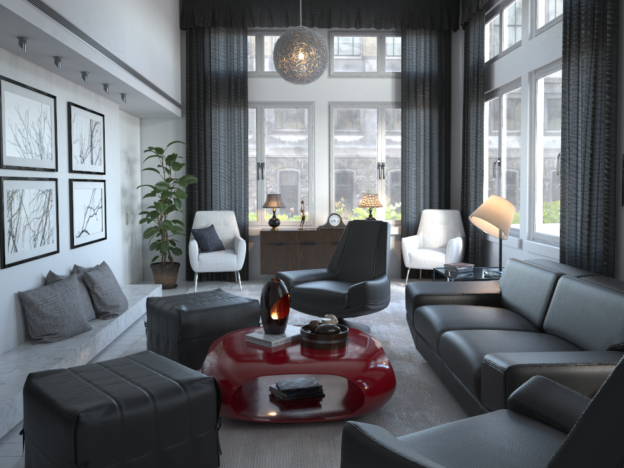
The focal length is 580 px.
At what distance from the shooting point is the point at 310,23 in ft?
21.3

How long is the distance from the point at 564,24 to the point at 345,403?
10.2 feet

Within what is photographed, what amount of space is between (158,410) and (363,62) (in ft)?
18.0

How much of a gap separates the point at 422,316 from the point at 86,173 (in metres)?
2.88

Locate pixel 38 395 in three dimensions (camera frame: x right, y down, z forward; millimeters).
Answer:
(-983, 579, 2125)

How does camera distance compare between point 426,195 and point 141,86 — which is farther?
point 426,195

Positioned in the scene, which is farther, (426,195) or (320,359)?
(426,195)

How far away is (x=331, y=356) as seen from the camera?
2742 mm

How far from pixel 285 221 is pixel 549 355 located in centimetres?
472

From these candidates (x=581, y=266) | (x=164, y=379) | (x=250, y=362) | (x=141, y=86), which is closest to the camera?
(x=164, y=379)

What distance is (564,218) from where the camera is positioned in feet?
13.8

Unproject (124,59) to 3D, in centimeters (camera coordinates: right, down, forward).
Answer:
(-142, -131, 434)

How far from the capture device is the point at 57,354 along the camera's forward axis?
3.32 m

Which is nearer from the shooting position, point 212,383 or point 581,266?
point 212,383

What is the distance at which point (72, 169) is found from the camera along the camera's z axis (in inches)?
169

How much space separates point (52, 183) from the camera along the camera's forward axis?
3.95 metres

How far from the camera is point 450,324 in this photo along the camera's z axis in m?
3.14

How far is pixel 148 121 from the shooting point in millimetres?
6687

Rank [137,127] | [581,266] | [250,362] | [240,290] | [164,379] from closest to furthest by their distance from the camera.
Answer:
1. [164,379]
2. [250,362]
3. [581,266]
4. [240,290]
5. [137,127]

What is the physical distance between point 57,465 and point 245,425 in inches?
36.5

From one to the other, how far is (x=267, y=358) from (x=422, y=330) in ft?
3.73

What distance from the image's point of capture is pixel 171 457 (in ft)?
6.87

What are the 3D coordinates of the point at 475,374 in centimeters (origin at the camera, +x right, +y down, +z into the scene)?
(69, 60, 248)
